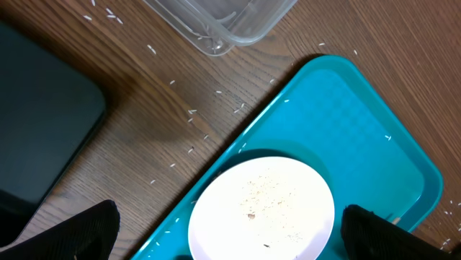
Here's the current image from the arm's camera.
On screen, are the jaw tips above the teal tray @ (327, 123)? No.
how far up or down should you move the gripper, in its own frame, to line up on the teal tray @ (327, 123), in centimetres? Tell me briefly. Go 4.9 centimetres down.
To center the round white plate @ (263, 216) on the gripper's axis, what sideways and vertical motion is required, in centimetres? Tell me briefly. Shift 4.1 centimetres to the right and 15.8 centimetres down.
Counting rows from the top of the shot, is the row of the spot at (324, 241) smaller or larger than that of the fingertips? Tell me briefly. The row number is larger for the spot at (324, 241).
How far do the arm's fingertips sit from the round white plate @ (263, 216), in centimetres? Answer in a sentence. Measured from the fingertips, the round white plate is 22.2 centimetres away.
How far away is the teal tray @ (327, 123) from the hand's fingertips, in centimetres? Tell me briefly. Distance from the fingertips to the teal tray: 23.6 centimetres.
